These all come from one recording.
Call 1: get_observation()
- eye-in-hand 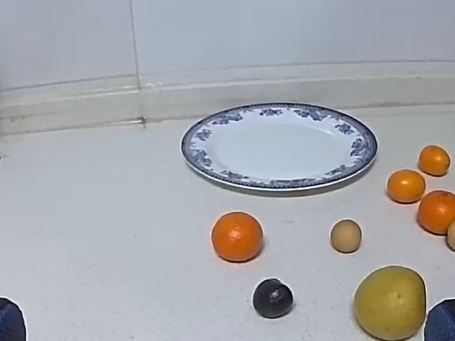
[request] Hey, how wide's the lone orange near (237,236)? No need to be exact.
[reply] 0.04 metres.
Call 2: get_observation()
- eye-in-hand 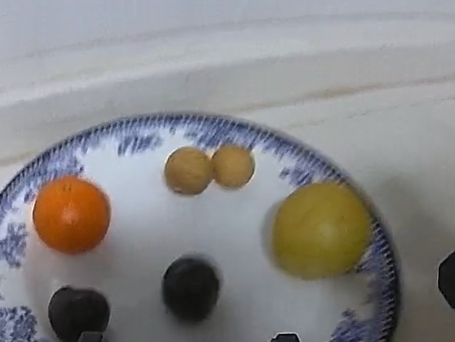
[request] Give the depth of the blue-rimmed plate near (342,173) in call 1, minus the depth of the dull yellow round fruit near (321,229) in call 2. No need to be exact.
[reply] 0.25 metres.
